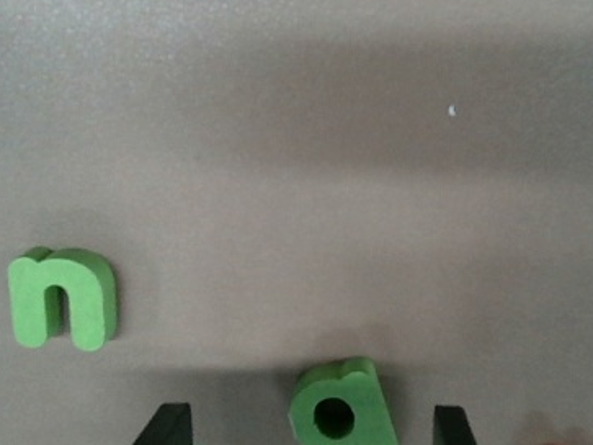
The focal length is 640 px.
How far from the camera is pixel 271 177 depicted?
0.15 metres

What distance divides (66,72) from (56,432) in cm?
9.7

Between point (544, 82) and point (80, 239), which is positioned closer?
point (544, 82)

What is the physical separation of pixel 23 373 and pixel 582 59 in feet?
0.53

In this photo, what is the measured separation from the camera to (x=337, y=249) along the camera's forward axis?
6.19 inches

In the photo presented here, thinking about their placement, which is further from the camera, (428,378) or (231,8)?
(428,378)

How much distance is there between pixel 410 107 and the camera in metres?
0.15

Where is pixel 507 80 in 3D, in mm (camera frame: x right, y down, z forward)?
(49, -33, 142)

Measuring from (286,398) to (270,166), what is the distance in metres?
0.06

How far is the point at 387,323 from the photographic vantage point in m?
0.16

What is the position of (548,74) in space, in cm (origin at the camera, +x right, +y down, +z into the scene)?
(5.8, -3.4, 14.1)

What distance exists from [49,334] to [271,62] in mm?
87

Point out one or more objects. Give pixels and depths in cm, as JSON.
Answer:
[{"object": "green letter", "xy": [345, 416], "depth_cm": 16.8}]

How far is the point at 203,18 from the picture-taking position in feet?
0.48

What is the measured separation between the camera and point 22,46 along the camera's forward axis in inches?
5.93

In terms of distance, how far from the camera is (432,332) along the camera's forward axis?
161 millimetres

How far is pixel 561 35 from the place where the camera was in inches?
5.45
